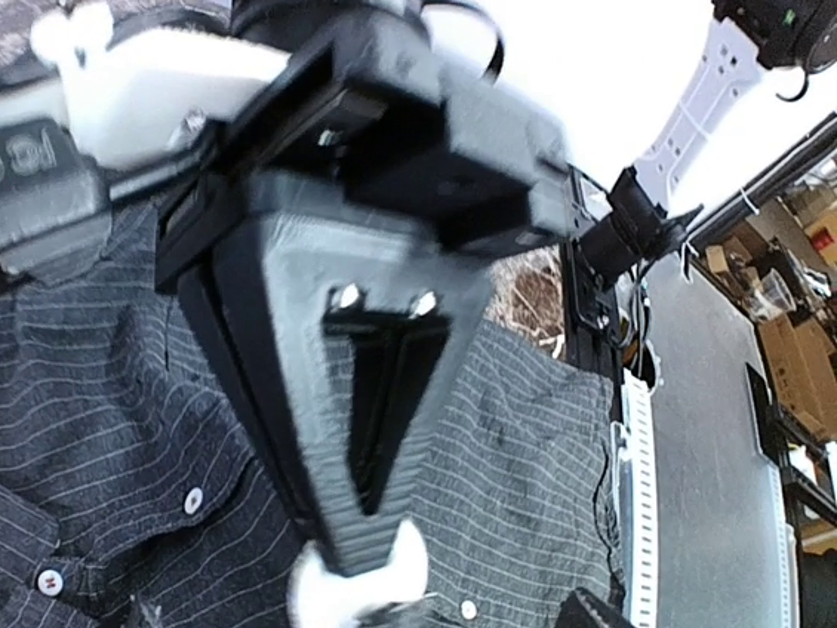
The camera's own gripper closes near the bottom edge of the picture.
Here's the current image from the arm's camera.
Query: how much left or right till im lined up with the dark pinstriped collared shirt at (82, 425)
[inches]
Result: left: 5.6in
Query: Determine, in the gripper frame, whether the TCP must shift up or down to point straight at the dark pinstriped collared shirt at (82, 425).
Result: down
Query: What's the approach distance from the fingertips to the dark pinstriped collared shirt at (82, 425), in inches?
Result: 5.6in
